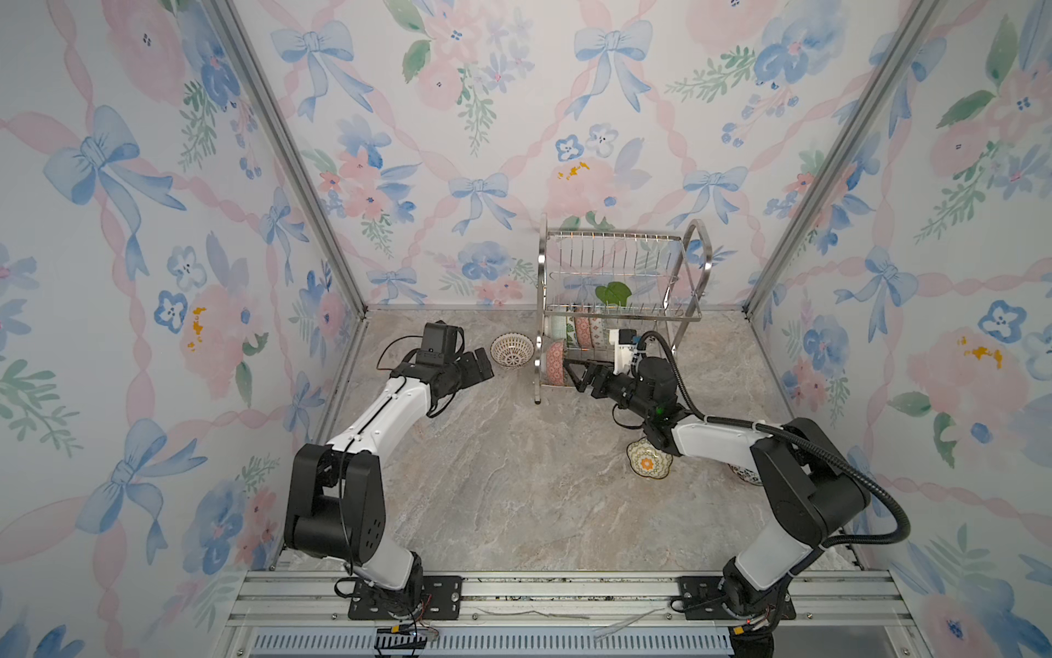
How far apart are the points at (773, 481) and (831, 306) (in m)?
0.650
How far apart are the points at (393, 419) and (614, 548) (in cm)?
53.7
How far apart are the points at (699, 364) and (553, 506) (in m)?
0.559
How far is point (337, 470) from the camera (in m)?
0.489
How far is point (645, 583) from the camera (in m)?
0.786
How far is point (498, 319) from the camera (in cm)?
121.0
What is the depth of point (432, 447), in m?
0.947
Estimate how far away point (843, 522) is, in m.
0.473
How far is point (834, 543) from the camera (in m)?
0.511
